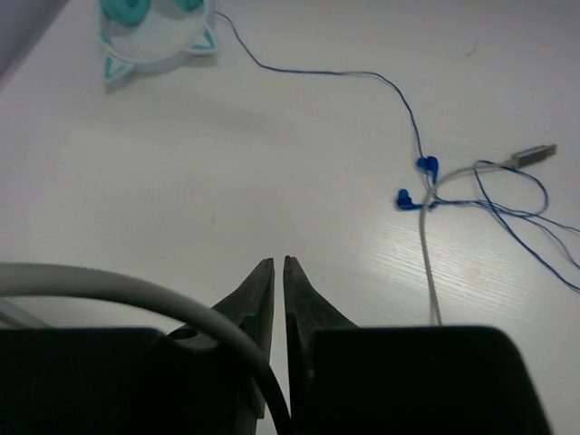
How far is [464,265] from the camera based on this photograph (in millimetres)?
366

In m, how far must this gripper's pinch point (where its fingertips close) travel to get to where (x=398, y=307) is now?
0.25

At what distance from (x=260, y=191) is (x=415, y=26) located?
30.8cm

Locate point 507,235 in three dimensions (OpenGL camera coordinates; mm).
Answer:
(224, -16, -370)

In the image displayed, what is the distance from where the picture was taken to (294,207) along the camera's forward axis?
41.6 centimetres

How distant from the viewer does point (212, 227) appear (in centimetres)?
42.3

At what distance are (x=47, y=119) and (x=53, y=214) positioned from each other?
0.16 metres

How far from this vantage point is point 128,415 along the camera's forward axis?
0.03 meters

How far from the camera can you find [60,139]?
0.50 metres

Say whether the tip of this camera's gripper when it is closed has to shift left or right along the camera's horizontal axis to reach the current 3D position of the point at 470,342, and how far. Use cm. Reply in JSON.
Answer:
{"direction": "right", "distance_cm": 2.2}

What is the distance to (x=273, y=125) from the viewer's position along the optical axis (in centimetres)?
45.7

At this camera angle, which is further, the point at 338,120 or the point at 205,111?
the point at 205,111

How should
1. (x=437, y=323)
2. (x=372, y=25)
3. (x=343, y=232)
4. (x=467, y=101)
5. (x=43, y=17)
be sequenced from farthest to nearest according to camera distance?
(x=43, y=17), (x=372, y=25), (x=467, y=101), (x=343, y=232), (x=437, y=323)

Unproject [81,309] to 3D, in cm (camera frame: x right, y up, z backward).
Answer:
(-24.5, -10.4, -41.3)

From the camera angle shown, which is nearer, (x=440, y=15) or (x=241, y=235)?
(x=241, y=235)

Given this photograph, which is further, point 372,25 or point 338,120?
point 372,25

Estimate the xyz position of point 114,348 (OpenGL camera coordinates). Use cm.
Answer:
(-1.6, -1.2, -3.3)

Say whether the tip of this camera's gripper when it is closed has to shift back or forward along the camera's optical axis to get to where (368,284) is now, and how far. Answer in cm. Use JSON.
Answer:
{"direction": "forward", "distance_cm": 22.5}

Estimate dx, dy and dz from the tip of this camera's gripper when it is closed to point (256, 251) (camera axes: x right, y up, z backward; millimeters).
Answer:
(-34, -16, -256)

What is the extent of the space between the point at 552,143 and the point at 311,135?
272mm

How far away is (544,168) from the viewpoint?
0.39m

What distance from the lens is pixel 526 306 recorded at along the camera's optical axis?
344mm

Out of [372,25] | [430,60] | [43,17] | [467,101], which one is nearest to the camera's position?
[467,101]

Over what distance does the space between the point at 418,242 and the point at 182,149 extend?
0.31 meters

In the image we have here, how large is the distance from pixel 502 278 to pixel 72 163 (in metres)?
0.55

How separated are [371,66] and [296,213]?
0.22 metres

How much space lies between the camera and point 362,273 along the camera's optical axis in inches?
14.92
